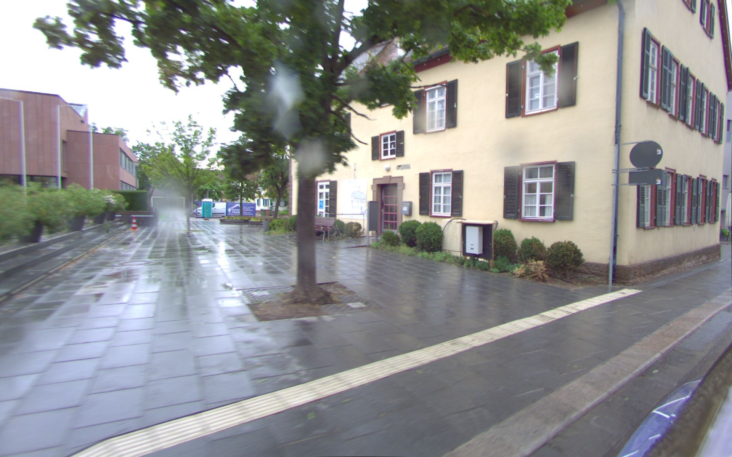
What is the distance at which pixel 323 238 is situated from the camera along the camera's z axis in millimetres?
15709

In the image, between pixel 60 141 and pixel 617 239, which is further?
pixel 60 141

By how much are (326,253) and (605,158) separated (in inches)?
305

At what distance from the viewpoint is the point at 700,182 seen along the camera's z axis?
42.0ft

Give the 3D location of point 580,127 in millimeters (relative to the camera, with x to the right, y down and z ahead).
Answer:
(5633, -2408, 9729)

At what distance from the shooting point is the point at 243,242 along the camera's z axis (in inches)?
567

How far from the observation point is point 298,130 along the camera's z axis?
197 inches

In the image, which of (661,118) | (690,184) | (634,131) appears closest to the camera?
(634,131)

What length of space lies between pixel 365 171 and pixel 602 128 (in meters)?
9.35

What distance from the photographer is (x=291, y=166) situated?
22156mm

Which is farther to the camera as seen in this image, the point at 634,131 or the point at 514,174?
the point at 514,174

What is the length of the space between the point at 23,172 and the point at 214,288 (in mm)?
35738

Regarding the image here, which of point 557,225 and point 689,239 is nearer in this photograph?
point 557,225

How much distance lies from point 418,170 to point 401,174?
882 mm

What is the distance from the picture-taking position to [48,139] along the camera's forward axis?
105 ft

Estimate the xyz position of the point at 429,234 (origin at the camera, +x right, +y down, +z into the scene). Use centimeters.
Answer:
(224, 31, 1242)

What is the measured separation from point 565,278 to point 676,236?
5.25m

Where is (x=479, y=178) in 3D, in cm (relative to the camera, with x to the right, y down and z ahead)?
(378, -140, 1214)

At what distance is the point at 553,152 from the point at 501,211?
2.19 m

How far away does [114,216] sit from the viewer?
24.9 meters

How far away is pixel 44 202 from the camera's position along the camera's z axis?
31.7 ft

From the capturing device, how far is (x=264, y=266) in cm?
915

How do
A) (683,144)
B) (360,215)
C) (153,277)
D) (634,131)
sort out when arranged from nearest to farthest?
1. (153,277)
2. (634,131)
3. (683,144)
4. (360,215)
